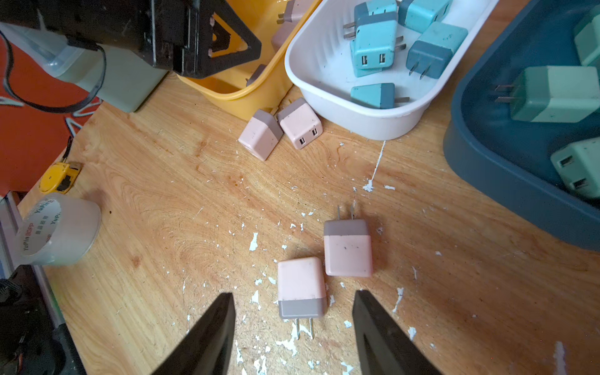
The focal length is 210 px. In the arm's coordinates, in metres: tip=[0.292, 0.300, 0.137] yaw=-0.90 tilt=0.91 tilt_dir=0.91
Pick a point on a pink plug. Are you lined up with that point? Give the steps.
Pink plug: pixel (302, 287)
Spot straight below the gripper: (331, 292)
Error right in the picture: about -0.023 m
Error up in the picture: about 0.004 m
Picture right, in the arm's axes = (cos(yaw), sin(yaw)) = (cos(-0.90), sin(-0.90)) = (0.622, -0.783)
Picture up, in the arm's axes = (-sin(yaw), cos(yaw)) = (0.783, 0.622)
Move = error right * picture right + error up * picture up = -0.023 * (0.622, -0.783) + 0.004 * (0.783, 0.622) = (-0.011, 0.020) m
New position = tip + move = (0.292, 0.300) + (-0.011, 0.020) = (0.281, 0.320) m
Length of the move = sqrt((-0.011)^2 + 0.020^2) = 0.023 m
Lined up (within 0.02 m)? 0.023 >= 0.02, so no
